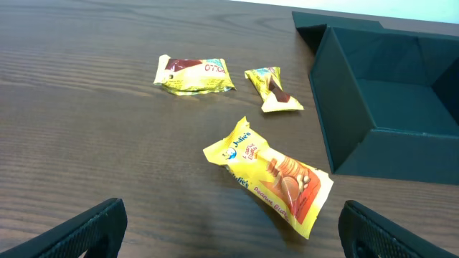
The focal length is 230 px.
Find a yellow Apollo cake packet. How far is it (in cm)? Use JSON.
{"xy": [187, 76], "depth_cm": 29.9}
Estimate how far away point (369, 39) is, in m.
0.314
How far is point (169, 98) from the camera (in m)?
0.311
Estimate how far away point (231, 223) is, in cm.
21.1
